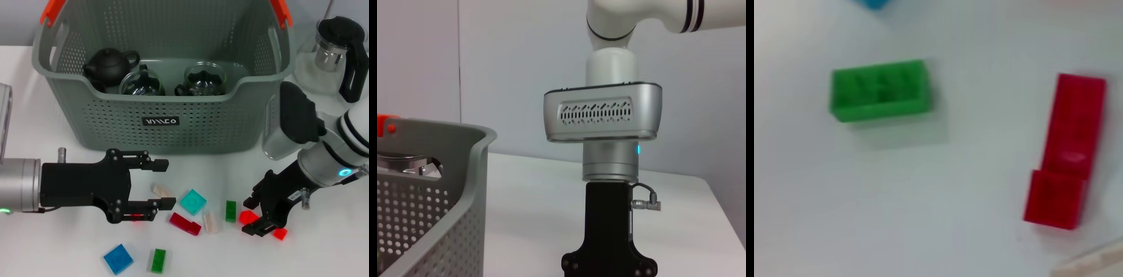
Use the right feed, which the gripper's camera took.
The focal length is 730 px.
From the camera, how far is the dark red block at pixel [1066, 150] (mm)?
221 mm
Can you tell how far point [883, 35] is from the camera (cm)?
27.2 cm
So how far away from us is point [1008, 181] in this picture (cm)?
23.2 cm
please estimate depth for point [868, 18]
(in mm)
277 mm
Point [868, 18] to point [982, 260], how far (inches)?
4.1 in
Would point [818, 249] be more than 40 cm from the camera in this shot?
no
